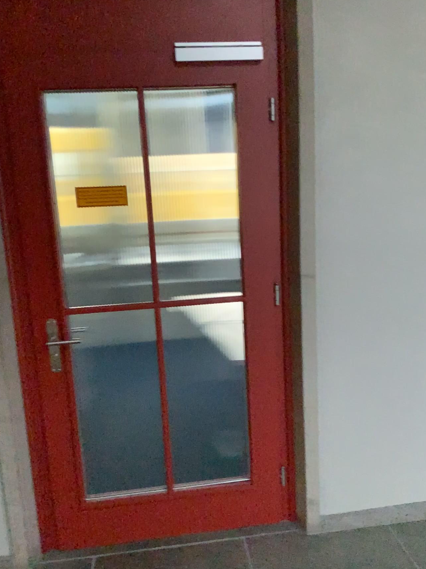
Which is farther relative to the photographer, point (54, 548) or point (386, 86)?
point (54, 548)

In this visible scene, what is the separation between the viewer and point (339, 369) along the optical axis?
7.70 ft

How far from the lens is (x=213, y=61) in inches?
82.8

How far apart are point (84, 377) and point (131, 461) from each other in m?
0.46

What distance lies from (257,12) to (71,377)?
1.68 meters

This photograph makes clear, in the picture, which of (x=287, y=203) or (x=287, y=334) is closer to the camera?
(x=287, y=203)

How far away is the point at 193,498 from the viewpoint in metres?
2.43

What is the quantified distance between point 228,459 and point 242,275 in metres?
0.85

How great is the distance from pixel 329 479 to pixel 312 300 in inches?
33.9

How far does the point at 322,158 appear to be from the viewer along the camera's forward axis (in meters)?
2.16

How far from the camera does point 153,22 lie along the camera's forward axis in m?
2.06

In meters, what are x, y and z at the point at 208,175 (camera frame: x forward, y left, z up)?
(2.19, 0.02, 0.45)

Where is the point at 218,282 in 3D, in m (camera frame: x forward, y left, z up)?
(2.26, -0.02, 0.01)

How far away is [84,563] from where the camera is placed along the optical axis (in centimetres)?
231

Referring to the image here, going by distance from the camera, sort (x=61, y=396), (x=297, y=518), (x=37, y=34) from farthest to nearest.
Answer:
(x=297, y=518) → (x=61, y=396) → (x=37, y=34)

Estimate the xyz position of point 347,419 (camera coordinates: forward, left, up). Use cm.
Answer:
(239, -61, -61)

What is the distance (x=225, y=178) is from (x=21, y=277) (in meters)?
0.93

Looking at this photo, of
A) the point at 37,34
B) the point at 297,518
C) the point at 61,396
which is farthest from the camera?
the point at 297,518

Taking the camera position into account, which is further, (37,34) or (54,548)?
(54,548)

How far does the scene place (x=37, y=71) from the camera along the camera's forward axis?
6.66ft

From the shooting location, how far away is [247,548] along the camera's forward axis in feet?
7.68

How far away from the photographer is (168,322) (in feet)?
7.42

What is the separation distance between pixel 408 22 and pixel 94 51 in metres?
1.26
